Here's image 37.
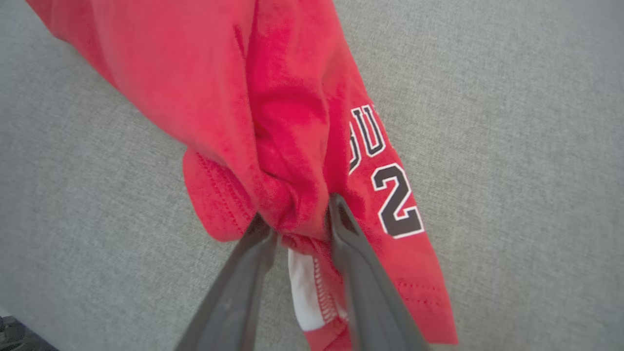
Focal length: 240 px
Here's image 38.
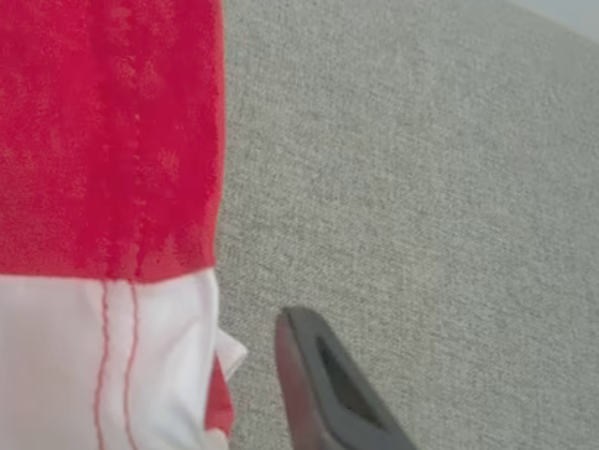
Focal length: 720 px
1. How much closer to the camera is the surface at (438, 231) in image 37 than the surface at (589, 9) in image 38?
0.344 m
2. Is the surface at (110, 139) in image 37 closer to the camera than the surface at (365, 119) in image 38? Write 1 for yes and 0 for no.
1
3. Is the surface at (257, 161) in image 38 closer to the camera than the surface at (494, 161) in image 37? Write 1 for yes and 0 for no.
0
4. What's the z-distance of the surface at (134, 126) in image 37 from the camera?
0.122 m
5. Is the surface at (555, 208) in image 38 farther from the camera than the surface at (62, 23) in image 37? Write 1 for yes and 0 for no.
1
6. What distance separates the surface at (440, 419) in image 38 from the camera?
0.179 m
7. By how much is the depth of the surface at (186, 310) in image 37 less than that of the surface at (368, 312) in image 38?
0.085 m
